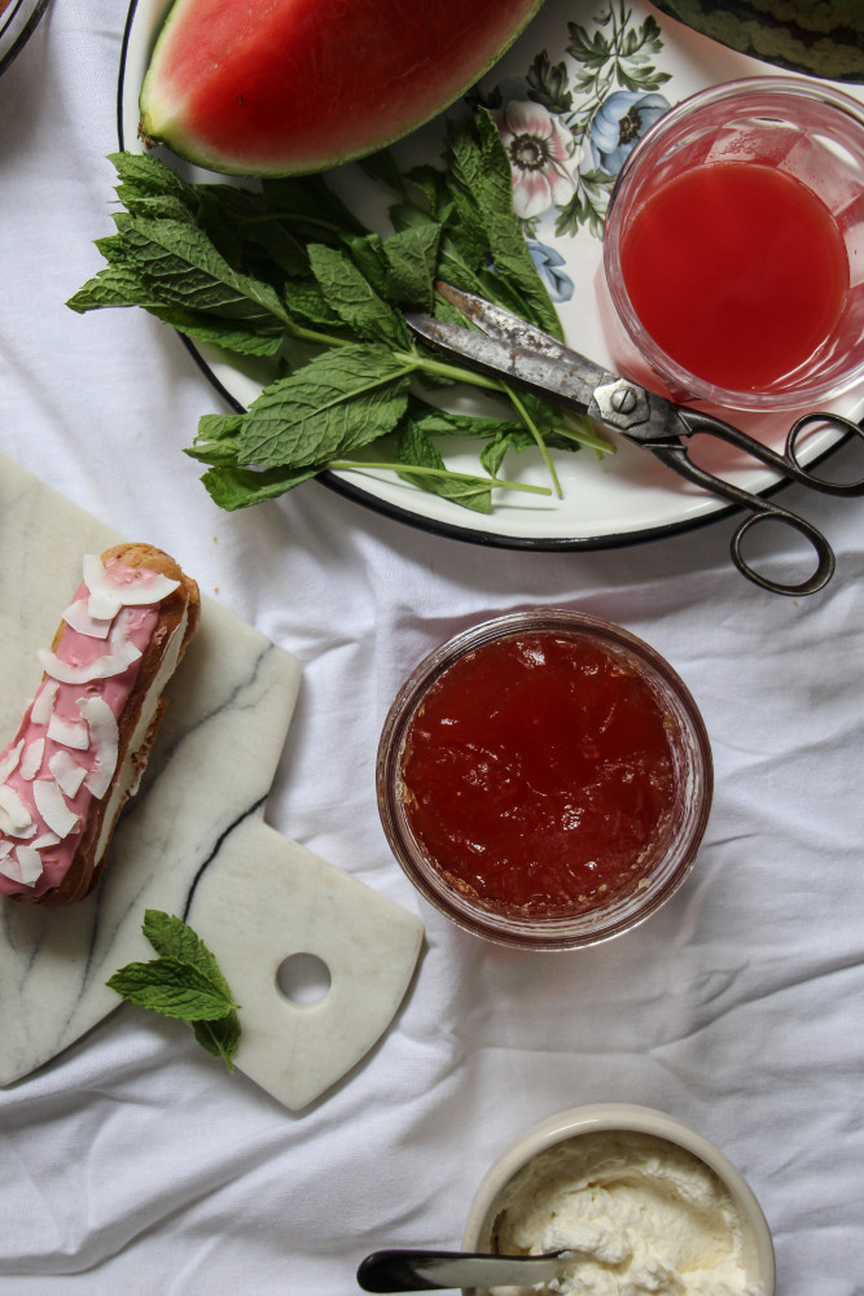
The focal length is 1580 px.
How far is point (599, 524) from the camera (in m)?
0.403
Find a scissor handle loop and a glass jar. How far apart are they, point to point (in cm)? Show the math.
Scissor handle loop: pixel (751, 520), depth: about 39.5 cm
Glass jar: pixel (652, 853), depth: about 39.6 cm
Gap across the image: about 8.7 cm
Depth gap = 39.6 - 39.5 = 0.1 cm
Total distance = sqrt(gap across the image^2 + depth gap^2) = sqrt(8.7^2 + 0.1^2) = 8.7 cm
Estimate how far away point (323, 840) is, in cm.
43.0
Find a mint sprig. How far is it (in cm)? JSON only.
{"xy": [340, 318], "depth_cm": 40.1}
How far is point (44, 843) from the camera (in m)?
0.391
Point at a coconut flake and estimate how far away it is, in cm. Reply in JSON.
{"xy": [90, 666], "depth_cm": 39.2}
